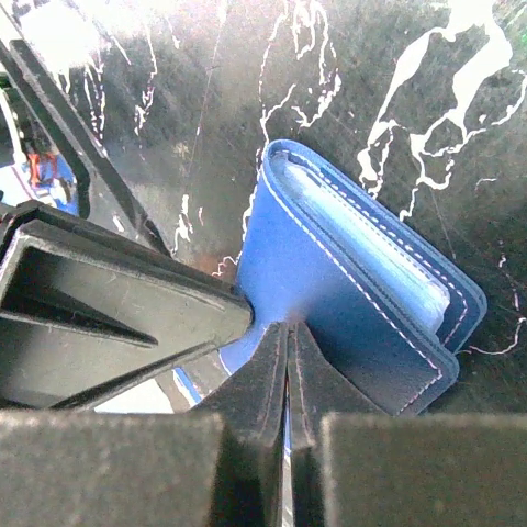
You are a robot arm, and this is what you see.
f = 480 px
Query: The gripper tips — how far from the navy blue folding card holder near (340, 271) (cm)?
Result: Roughly 3.1 cm.
